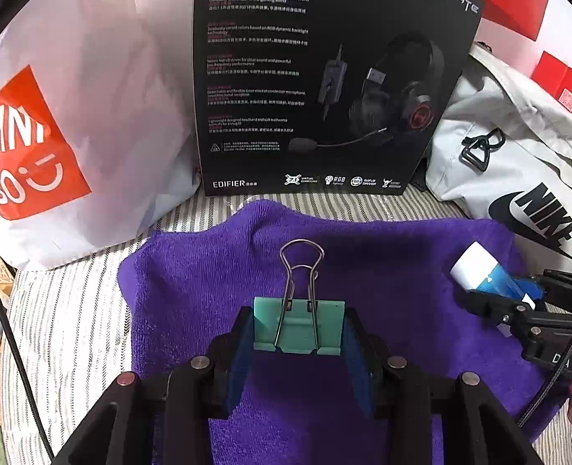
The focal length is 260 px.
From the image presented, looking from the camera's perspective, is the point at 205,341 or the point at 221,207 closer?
the point at 205,341

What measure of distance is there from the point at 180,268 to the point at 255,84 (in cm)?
13.2

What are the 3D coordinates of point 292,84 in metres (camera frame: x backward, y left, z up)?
(-0.157, -0.004, 0.104)

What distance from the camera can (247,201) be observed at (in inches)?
9.19

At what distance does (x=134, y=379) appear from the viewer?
0.061 metres

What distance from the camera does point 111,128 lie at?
105 mm

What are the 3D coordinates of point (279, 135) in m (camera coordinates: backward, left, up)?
(-0.191, 0.006, 0.076)

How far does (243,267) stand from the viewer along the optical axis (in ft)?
0.515

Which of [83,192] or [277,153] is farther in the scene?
[277,153]

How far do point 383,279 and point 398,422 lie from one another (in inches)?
5.74

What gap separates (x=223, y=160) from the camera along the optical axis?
200 millimetres

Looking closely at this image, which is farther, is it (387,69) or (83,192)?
(387,69)

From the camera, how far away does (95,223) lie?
0.455 ft

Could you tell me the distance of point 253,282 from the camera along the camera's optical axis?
0.161 meters

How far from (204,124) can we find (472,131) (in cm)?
25.3

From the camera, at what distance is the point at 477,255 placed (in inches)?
6.23

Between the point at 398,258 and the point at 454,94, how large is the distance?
173 mm

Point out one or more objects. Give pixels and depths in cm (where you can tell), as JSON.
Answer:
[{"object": "striped bedcover", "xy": [73, 326]}, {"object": "white Miniso bag", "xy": [44, 135]}, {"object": "purple towel", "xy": [405, 276], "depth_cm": 18.6}, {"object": "black headset box", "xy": [322, 81], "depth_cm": 15.7}, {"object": "blue bottle", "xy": [482, 274], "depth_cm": 15.0}, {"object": "teal binder clip", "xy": [299, 326], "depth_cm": 10.5}]
